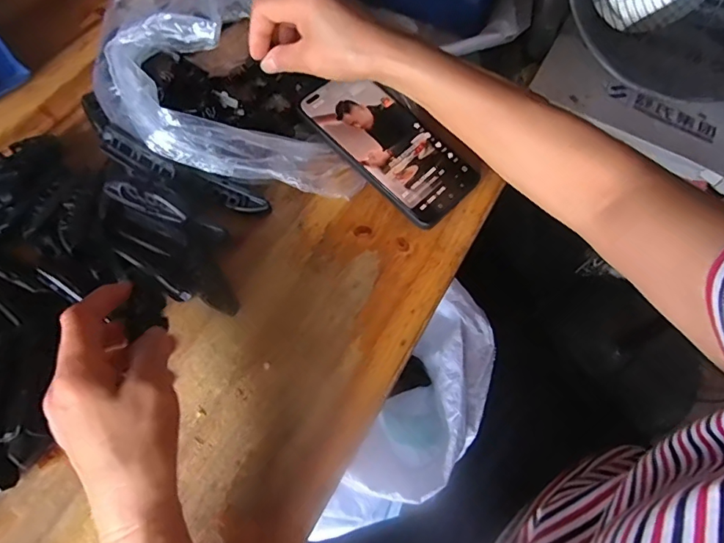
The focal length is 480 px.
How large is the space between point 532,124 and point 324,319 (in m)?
0.212

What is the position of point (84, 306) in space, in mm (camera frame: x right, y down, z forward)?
(-154, 20, 276)

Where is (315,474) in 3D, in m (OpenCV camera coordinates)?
(-0.031, 0.139, 0.328)

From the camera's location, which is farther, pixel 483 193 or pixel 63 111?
pixel 63 111

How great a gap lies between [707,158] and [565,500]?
2.232 feet

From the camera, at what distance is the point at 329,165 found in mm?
414

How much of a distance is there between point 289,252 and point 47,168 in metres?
0.214

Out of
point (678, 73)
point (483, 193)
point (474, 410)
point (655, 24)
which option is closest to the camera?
point (483, 193)

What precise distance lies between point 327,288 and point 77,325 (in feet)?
0.563

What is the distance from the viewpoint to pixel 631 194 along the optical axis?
31.5cm

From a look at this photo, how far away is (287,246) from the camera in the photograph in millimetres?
400

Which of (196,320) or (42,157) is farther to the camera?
(42,157)

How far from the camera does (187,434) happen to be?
1.099 ft

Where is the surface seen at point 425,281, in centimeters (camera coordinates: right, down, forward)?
(5.2, 0.8, 38.0)

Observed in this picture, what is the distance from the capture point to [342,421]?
341 millimetres

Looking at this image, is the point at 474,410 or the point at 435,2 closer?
the point at 474,410

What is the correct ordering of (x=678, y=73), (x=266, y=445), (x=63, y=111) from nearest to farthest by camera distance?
(x=266, y=445)
(x=63, y=111)
(x=678, y=73)

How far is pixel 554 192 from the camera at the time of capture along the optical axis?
1.170 feet

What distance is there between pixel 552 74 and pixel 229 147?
765 millimetres

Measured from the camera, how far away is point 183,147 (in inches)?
14.40

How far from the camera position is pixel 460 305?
0.539 m

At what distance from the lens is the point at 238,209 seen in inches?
15.66

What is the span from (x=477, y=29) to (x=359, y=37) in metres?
0.661
